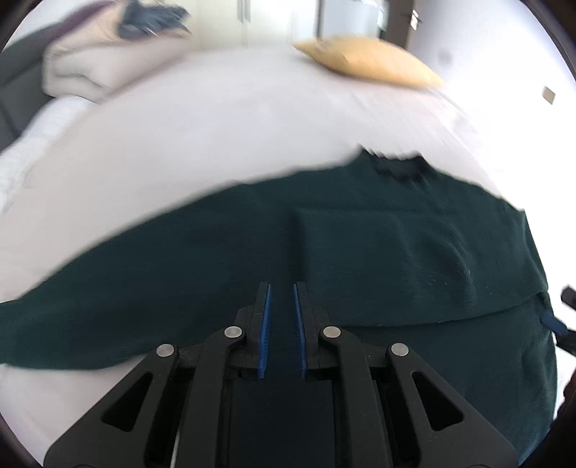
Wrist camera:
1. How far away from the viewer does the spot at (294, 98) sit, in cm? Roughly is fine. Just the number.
48
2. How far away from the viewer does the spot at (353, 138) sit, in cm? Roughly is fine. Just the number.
39
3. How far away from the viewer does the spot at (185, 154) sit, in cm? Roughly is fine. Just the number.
34
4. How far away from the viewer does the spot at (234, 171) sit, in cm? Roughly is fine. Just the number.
32
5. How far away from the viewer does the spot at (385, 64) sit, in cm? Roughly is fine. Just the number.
51
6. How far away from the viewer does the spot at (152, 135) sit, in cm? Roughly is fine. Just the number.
38
